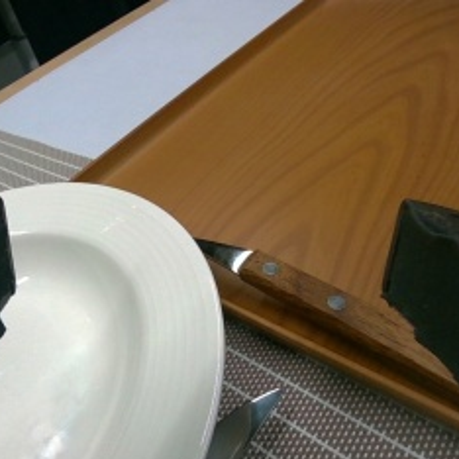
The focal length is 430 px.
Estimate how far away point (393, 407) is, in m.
0.139
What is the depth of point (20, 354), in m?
0.188
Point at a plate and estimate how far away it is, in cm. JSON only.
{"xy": [89, 395], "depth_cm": 16.3}
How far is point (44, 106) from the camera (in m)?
0.407
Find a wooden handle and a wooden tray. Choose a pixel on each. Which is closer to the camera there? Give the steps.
Wooden handle: at (383, 332), depth ≈ 14.0 cm
Wooden tray: at (391, 101), depth ≈ 25.8 cm
Depths: 14.0 < 25.8
Closer to the camera: wooden handle
